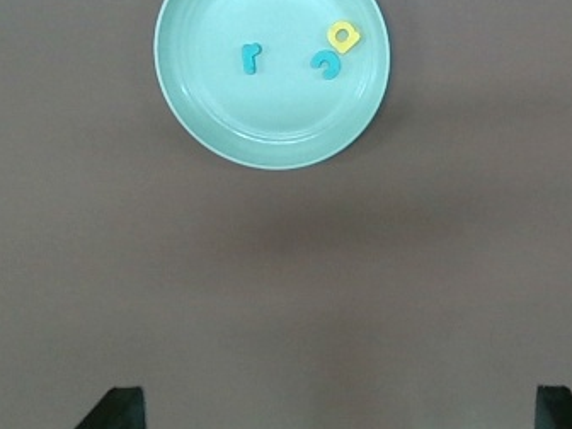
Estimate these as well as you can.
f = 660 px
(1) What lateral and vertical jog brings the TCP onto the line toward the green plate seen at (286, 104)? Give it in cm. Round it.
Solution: left by 8 cm / up by 7 cm
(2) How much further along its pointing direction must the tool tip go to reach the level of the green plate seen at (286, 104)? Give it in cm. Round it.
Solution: 43 cm
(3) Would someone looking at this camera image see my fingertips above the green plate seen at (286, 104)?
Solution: no
